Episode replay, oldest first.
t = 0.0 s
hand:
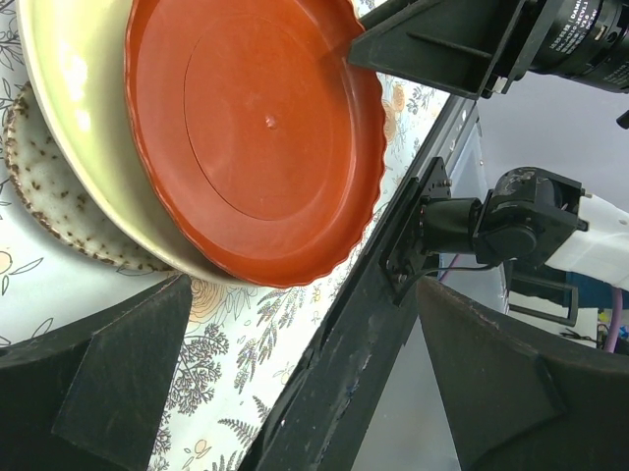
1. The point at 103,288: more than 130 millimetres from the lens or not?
Yes.
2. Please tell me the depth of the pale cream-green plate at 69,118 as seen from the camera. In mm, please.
133 millimetres.
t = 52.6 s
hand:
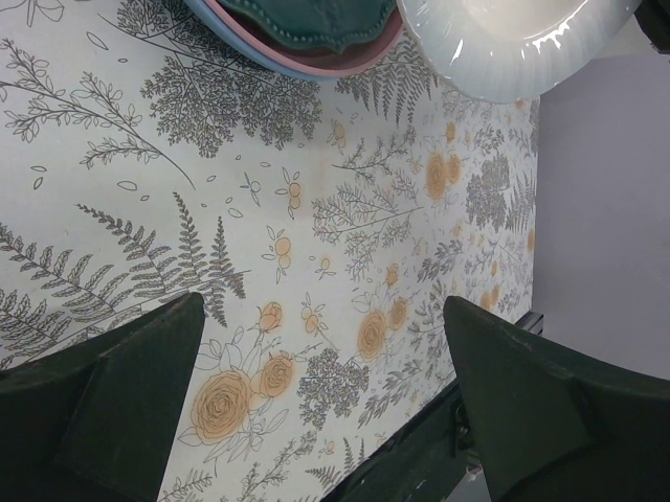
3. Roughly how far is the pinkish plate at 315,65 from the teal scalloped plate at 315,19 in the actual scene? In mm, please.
23 millimetres.
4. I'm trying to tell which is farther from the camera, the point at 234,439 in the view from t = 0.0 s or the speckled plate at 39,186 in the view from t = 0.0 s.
The point at 234,439 in the view from t = 0.0 s.
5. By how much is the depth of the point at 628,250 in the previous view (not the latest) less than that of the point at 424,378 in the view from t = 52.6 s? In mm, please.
94 millimetres.
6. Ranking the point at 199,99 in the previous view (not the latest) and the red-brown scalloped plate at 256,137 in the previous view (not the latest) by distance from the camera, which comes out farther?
The red-brown scalloped plate at 256,137 in the previous view (not the latest).
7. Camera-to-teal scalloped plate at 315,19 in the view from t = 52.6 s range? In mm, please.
212 millimetres.
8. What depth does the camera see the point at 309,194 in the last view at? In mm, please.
269 millimetres.
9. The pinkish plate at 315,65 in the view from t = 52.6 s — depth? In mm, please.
215 millimetres.
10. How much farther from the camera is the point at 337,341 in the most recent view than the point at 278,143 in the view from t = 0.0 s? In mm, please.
94 millimetres.
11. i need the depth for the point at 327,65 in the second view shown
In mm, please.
220 millimetres.
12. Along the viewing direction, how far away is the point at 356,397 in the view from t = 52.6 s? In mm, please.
329 millimetres.
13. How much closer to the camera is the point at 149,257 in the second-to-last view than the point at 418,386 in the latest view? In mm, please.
238 millimetres.
